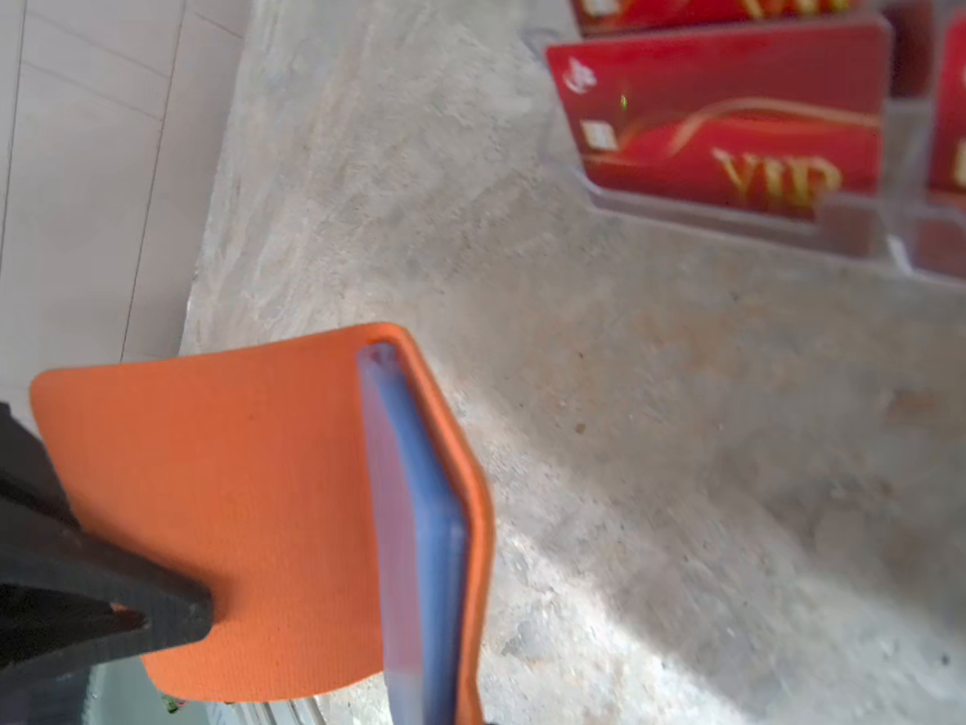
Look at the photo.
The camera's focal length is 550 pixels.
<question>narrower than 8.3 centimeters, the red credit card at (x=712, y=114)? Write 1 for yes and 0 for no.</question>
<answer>1</answer>
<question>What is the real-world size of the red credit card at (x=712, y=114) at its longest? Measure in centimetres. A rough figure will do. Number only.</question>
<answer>8</answer>
